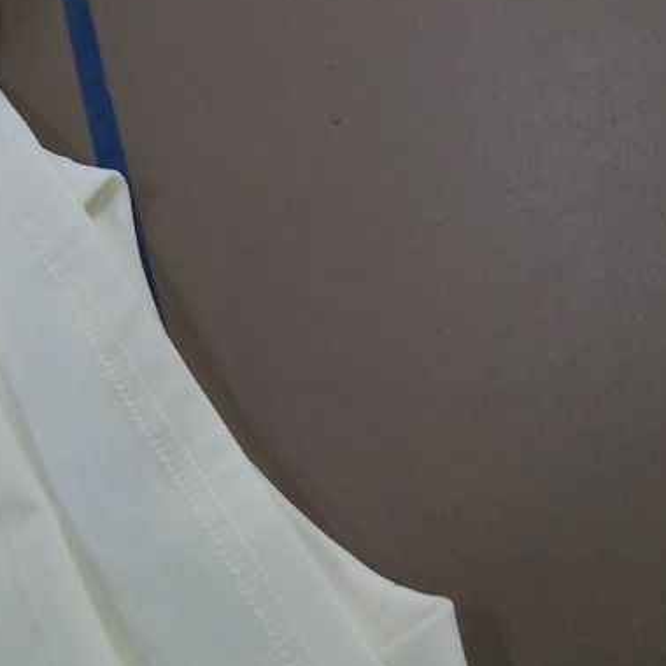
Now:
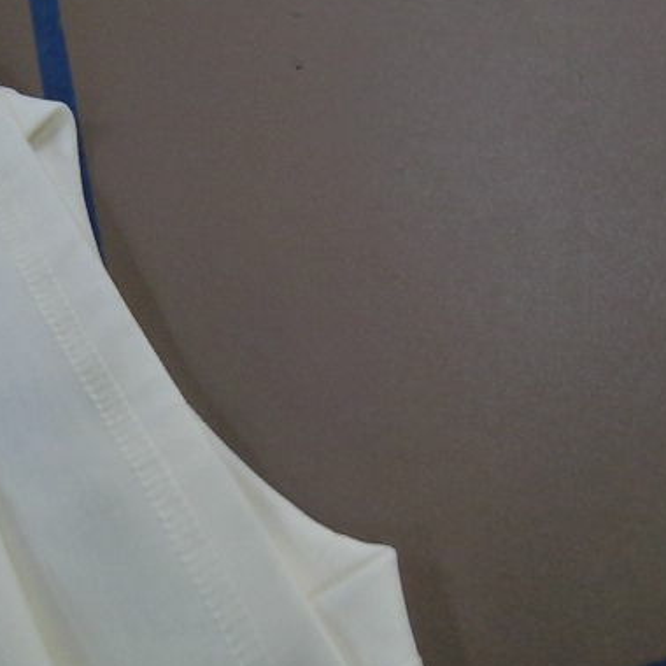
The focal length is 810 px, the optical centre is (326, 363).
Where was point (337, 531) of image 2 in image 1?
[397, 583]
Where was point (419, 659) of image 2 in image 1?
out of view
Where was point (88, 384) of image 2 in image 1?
[158, 447]
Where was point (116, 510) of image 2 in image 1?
[193, 567]
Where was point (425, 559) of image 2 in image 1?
[481, 609]
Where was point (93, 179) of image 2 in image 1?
[149, 244]
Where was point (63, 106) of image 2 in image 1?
[117, 173]
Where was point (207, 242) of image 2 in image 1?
[260, 303]
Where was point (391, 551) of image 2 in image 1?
[449, 603]
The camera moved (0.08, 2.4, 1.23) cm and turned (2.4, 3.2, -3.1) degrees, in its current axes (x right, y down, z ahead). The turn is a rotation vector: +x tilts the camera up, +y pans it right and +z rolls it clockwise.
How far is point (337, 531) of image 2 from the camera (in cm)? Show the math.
Match in image 1: (397, 583)
Lens distortion: small
Without the rotation = (397, 583) rotated by (-2.4, -3.2, 3.1) degrees = (339, 622)
Disparity in y = 622 - 531 = 91 px
Pixels from centre = 622 - 363 = 259 px
Depth = (focal length × move down - pixels from centre × move ahead) / disparity = (810 × 2.4 - 259 × 1.23) / 91 = (1944 - 318.57) / 91 = 1625.43 / 91 = 17.9 cm
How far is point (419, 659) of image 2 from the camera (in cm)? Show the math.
Match in image 1: out of view, so can't triangulate
Estimated depth ≈ 16.6 cm
